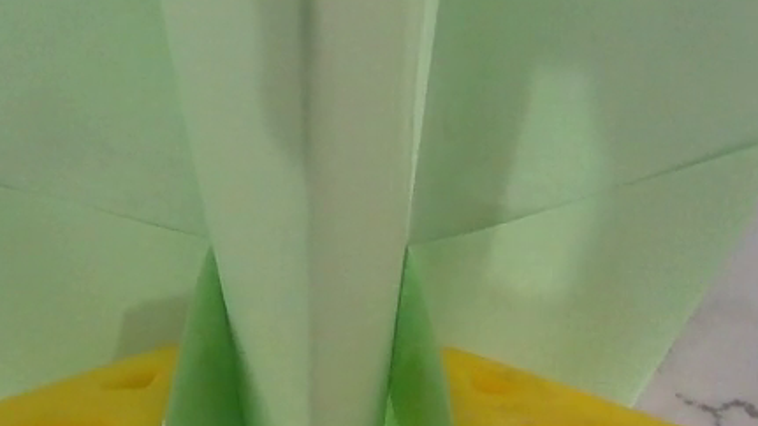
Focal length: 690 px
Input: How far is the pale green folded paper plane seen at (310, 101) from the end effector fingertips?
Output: About 1.6 inches from the pale green folded paper plane seen at (310, 101).
